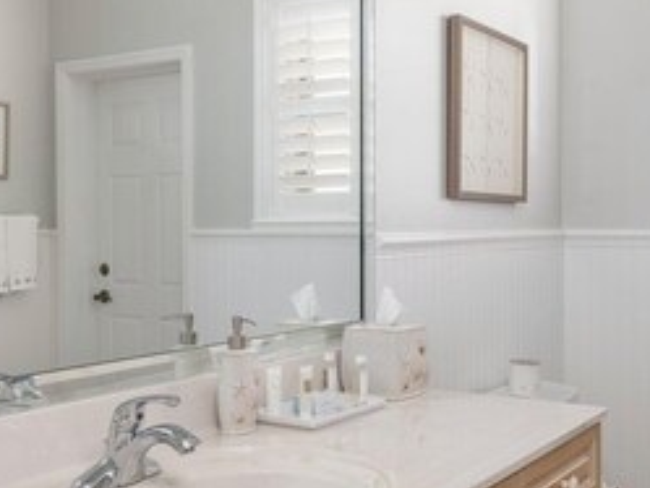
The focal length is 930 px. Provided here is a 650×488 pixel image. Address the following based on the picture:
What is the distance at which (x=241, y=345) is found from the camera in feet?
6.18

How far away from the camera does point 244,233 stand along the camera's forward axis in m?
2.03

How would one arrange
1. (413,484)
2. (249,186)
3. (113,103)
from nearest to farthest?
(413,484) < (113,103) < (249,186)

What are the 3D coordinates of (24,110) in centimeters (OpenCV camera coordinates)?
(-48, -22, 150)

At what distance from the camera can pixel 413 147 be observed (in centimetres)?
251

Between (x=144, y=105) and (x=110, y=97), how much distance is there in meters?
0.10

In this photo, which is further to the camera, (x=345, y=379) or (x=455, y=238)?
(x=455, y=238)

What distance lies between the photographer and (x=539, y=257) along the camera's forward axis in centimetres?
324

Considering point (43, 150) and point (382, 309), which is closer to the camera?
point (43, 150)

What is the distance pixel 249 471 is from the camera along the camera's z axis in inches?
60.4

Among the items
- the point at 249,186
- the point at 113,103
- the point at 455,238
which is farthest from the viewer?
the point at 455,238

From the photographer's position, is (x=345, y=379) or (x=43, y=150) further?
(x=345, y=379)

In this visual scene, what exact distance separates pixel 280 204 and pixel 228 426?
56 cm

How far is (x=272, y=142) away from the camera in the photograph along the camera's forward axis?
6.92 feet

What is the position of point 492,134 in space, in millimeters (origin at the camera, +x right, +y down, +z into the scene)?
(519, -341, 2874)

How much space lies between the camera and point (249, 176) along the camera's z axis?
2.05 meters

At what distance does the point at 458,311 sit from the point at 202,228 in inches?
41.0

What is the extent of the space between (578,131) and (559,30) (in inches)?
15.2

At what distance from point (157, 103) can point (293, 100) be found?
433mm

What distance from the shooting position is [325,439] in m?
1.71

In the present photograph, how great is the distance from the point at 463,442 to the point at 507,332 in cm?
136

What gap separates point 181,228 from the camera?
6.12ft

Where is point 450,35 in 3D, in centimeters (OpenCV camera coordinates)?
(36, -60, 264)
